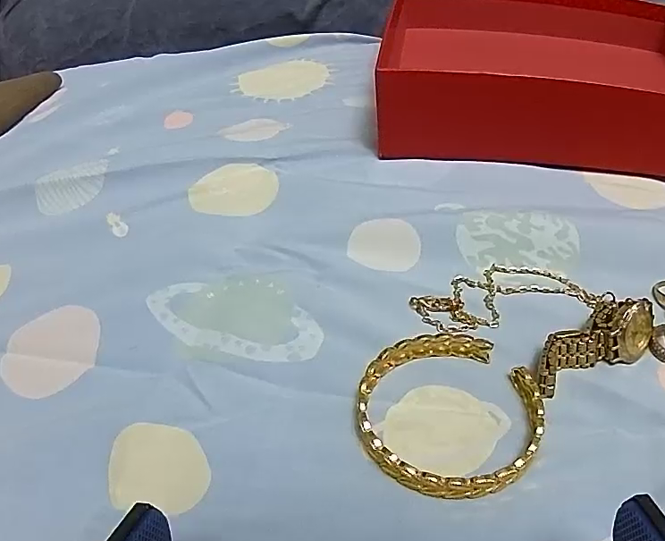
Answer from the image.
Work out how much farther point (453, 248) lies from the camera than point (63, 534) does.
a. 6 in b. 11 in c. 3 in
c
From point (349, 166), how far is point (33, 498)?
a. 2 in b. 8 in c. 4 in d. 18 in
b
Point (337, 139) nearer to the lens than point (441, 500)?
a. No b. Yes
a
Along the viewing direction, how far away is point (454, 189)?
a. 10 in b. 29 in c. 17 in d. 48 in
a
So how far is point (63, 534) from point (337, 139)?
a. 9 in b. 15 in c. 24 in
a
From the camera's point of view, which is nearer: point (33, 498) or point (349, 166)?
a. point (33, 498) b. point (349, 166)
a
